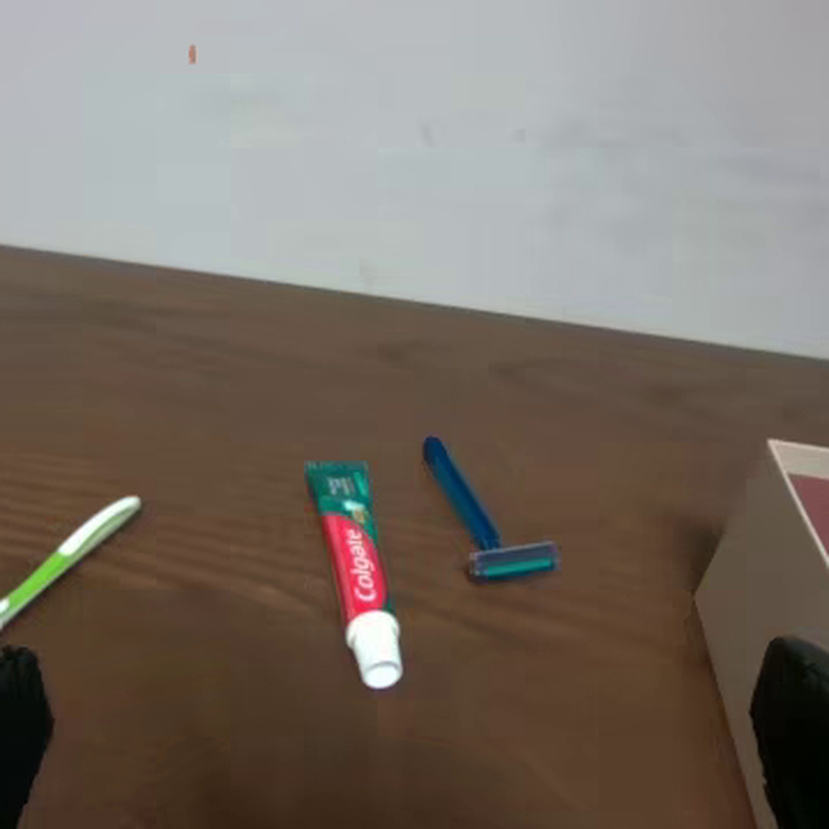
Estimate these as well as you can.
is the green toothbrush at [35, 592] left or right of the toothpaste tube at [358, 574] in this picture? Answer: left
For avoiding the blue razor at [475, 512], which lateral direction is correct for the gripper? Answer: left
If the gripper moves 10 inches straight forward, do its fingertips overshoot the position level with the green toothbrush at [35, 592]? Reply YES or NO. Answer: YES
